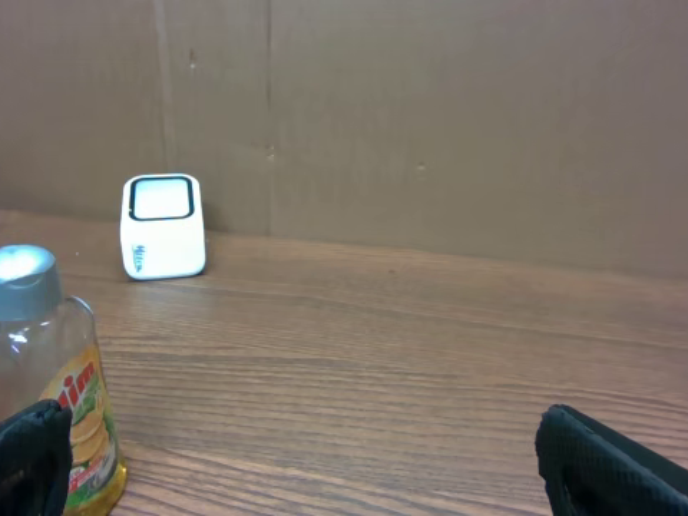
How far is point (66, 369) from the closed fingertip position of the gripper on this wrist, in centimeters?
17.7

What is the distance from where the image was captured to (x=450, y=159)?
0.577 m

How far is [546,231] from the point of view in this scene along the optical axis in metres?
0.598

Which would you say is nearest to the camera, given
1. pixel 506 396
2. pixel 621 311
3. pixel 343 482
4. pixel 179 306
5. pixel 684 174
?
pixel 343 482

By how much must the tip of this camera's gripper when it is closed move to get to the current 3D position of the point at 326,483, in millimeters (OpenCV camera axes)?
(-6, 109, 200)

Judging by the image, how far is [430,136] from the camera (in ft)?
1.865

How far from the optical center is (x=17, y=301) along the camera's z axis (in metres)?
0.194

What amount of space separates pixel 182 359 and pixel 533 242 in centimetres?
44.9

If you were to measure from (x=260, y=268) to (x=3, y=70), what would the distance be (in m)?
0.456

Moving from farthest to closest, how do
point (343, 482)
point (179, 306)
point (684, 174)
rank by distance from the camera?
point (684, 174), point (179, 306), point (343, 482)

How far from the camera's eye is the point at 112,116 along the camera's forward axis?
0.608 metres

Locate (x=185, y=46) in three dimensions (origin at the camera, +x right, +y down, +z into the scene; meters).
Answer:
(-0.196, -0.261, 0.559)

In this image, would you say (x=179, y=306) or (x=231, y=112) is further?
(x=231, y=112)

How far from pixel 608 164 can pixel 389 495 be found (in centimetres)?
46.2

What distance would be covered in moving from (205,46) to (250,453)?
474 mm

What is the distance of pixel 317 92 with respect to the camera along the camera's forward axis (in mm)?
563

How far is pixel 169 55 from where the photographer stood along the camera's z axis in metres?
0.565

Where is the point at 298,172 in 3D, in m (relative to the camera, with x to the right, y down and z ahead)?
(-0.060, -0.112, 0.607)

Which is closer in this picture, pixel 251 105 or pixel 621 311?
pixel 621 311

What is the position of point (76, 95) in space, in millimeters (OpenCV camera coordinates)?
(-361, -220, 602)

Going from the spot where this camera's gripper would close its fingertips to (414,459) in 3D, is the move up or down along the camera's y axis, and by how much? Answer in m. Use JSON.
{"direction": "down", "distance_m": 0.102}

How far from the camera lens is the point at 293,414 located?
0.346 meters

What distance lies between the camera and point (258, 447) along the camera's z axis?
0.316 metres

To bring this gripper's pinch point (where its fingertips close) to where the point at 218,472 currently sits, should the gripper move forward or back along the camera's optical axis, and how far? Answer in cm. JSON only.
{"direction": "forward", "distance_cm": 20.0}

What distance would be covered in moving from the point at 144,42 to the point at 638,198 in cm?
63.0

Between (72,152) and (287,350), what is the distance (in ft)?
1.529

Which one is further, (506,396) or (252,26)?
(252,26)
